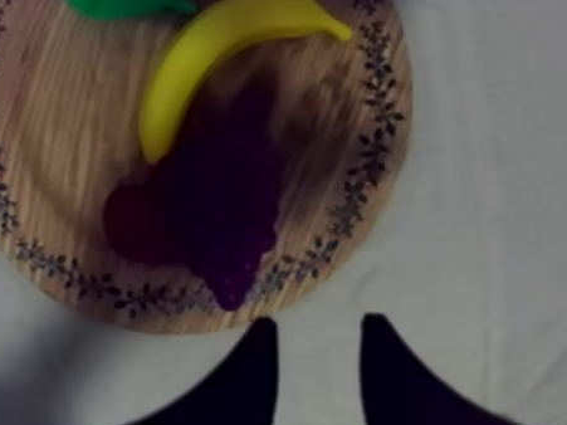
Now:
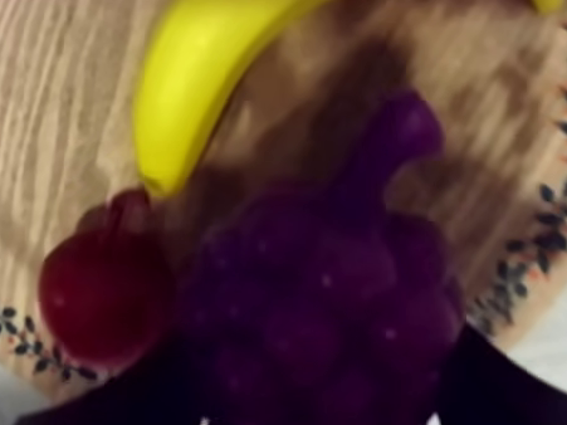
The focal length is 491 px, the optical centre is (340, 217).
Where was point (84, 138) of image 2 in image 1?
[107, 145]
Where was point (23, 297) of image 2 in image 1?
[71, 246]
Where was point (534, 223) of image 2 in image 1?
[361, 157]
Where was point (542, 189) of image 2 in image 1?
[361, 138]
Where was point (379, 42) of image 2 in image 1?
[258, 74]
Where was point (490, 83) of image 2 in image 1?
[321, 86]
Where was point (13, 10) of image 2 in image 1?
[57, 77]
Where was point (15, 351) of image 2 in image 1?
[65, 286]
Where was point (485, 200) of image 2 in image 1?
[329, 149]
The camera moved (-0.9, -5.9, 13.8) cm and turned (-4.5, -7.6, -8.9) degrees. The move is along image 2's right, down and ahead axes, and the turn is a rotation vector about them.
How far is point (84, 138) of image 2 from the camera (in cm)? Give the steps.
Match in image 1: (107, 145)
Lens distortion: too large to triangulate
Depth ≈ 15.1 cm
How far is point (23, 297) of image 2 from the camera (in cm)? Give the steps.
Match in image 1: (71, 246)
Lens distortion: too large to triangulate
Depth ≈ 16.1 cm
